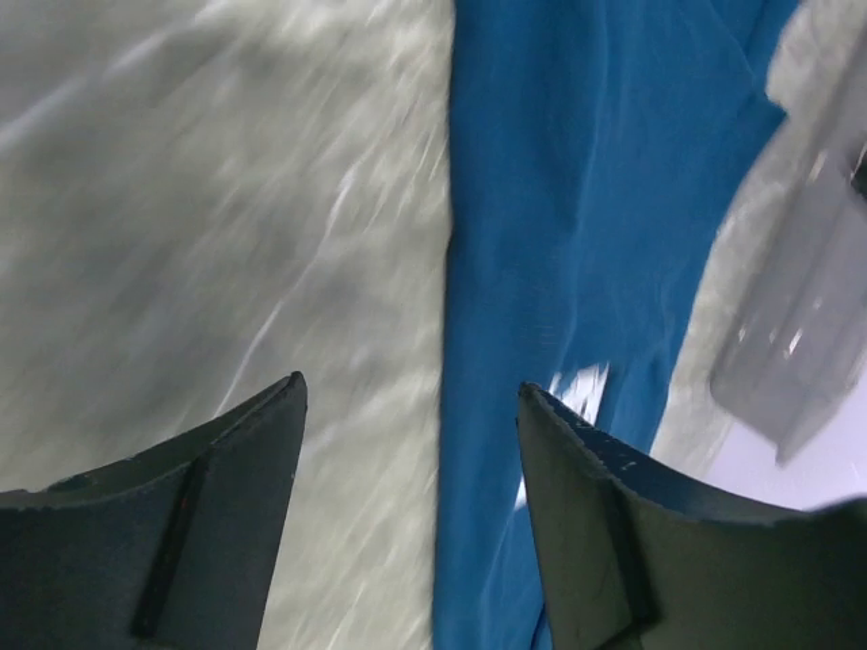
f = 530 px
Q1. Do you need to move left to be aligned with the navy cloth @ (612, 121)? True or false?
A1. false

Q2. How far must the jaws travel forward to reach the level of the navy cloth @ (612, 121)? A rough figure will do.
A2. ~0.12 m

